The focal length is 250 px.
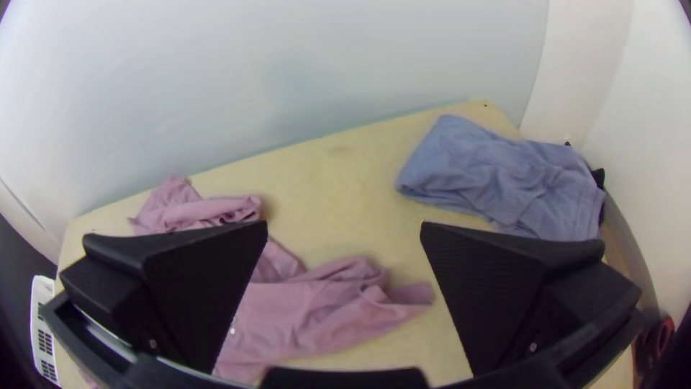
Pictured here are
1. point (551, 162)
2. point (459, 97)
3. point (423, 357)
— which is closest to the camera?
point (423, 357)

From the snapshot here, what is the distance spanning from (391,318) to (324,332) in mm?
68

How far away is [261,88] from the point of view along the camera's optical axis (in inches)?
14.80

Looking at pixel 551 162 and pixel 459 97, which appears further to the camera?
pixel 459 97

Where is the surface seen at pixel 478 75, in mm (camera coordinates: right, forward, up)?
(295, 471, 199)

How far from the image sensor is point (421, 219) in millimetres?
288

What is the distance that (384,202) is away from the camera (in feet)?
1.026

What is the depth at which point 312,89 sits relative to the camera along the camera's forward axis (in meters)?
0.402

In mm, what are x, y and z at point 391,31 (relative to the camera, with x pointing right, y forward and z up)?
(74, 360, 220)

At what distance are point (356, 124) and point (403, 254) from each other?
0.918ft

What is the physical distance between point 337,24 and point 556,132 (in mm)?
701

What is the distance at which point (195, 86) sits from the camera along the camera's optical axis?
1.096 ft

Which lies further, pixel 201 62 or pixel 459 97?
pixel 459 97

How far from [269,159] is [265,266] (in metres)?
0.186

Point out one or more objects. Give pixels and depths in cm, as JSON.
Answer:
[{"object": "shirt", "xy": [310, 310], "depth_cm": 21.3}]

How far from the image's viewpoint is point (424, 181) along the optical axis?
0.913ft

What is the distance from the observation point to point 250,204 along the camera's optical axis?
318 mm

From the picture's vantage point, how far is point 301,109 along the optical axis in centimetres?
42.3
